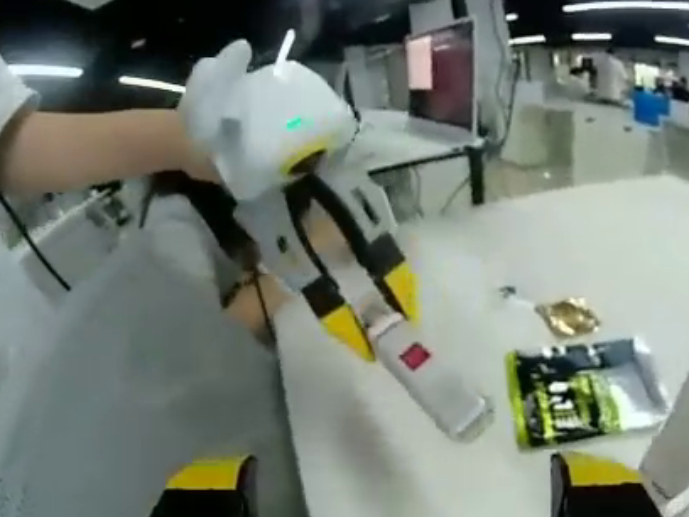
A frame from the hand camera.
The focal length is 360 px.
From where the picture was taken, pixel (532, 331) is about 34 cm away.
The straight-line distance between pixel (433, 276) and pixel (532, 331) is 17 cm.
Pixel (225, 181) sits 18 cm from the camera.
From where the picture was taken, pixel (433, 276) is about 48 cm away.
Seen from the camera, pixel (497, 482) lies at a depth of 20 cm.
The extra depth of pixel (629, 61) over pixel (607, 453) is 306 cm.
